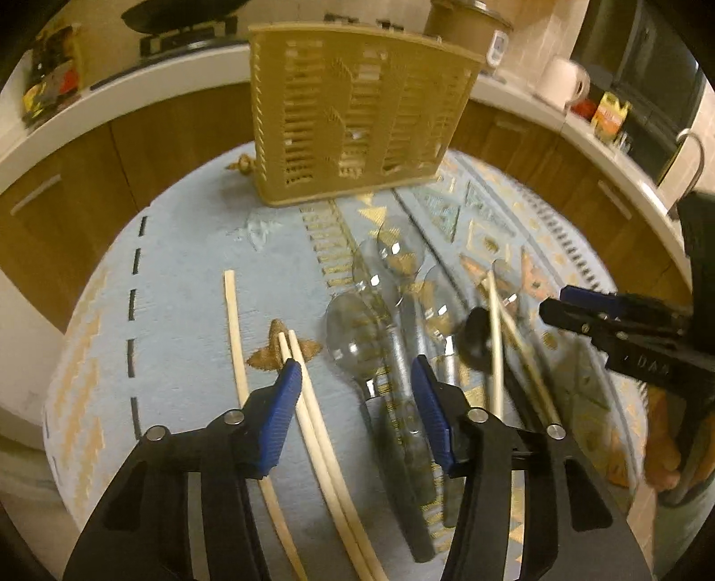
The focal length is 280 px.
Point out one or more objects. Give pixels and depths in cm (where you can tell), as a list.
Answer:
- clear spoon (353,344)
- single chopstick (237,349): 14.7 cm
- tan slotted utensil basket (358,112): 16.4 cm

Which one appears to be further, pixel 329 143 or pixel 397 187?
pixel 397 187

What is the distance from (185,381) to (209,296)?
5.8 centimetres

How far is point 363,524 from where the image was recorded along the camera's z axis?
107mm

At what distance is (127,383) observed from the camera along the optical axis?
0.397 feet

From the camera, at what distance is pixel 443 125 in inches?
8.15

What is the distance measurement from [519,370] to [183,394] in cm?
22.0

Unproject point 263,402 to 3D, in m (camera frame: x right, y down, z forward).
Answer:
(-0.032, 0.037, 0.087)

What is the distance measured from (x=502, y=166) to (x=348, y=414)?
2.552ft

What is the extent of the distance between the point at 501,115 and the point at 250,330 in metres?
0.664

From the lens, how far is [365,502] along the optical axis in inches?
4.50

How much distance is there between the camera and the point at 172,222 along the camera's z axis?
0.190m

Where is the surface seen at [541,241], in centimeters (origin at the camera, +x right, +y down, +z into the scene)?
(20.4, -6.2, 25.1)

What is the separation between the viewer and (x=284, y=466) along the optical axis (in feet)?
0.390

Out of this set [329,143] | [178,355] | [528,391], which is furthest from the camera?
[329,143]

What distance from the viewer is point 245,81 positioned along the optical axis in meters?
0.249

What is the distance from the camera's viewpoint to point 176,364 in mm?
136

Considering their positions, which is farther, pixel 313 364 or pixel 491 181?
pixel 491 181
